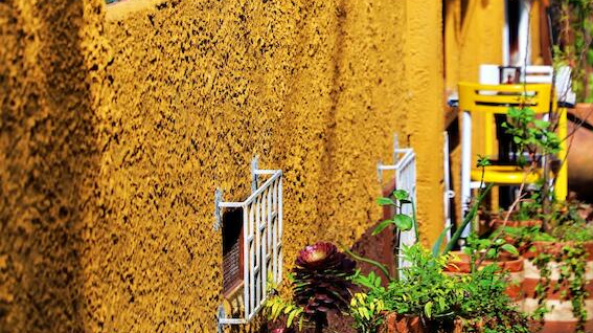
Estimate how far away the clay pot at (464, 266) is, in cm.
843.8
